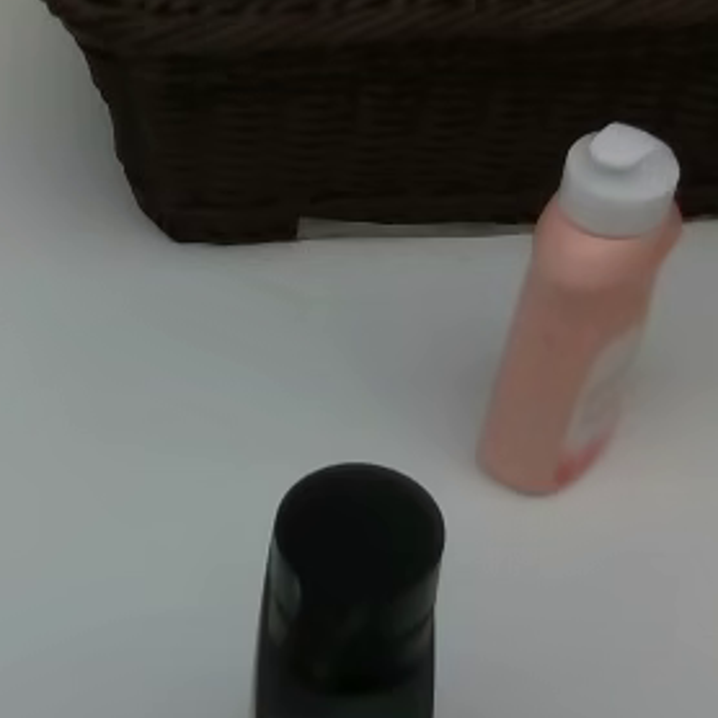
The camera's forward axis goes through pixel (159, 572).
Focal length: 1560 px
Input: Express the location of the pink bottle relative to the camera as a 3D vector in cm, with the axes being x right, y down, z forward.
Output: [10.8, -6.4, 40.3]
